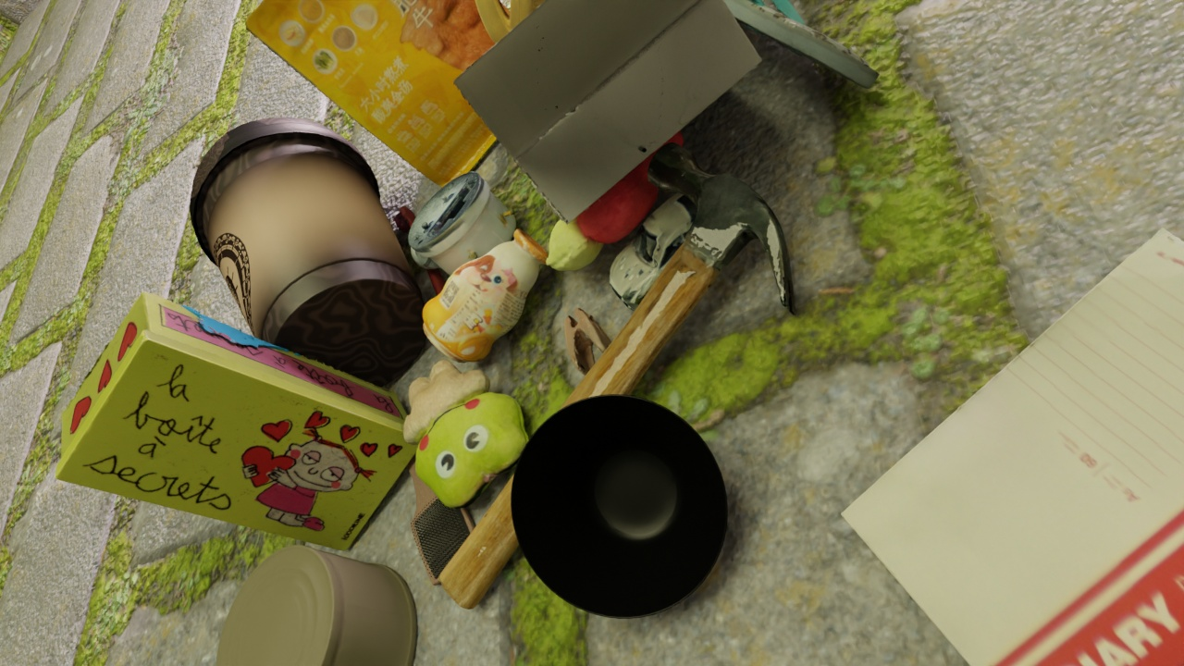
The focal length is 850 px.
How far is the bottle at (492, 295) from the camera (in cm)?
65.7
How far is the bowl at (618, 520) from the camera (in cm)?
49.6
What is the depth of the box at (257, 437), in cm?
62.4
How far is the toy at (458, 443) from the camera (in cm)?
62.5
